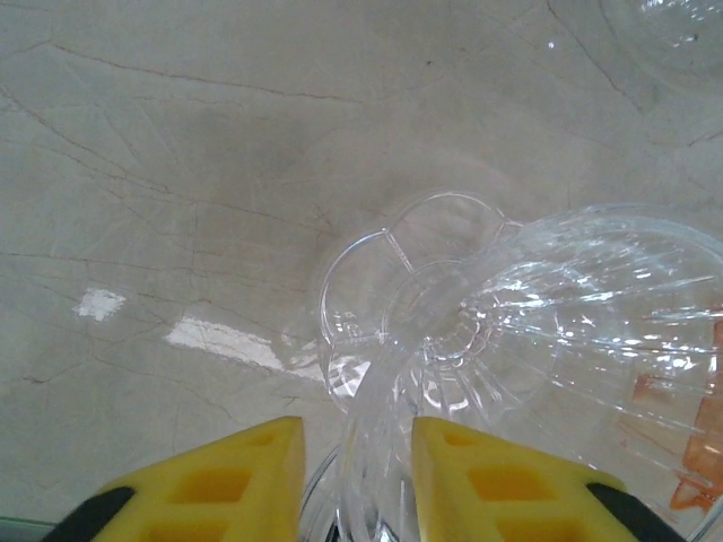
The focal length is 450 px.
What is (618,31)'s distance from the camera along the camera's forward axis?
155mm

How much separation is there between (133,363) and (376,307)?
8.7 cm

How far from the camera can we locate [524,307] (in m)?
0.169

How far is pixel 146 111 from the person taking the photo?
5.21 inches

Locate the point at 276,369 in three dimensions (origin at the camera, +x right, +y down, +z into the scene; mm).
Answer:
(-29, 36, 163)

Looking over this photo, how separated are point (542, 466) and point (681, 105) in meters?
0.168

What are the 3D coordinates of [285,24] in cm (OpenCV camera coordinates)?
(-2.1, -7.6, 13.4)

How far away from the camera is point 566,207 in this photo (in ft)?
0.557

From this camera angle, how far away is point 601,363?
6.94 inches

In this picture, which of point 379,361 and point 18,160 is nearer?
point 18,160

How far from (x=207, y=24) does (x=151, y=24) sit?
1.5 cm

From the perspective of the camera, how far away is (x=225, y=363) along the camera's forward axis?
158 mm

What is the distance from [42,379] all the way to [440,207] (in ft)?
0.485

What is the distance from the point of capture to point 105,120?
13.1 centimetres

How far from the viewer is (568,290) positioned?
0.558 ft

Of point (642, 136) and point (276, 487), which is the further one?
point (642, 136)

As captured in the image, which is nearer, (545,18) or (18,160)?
(18,160)
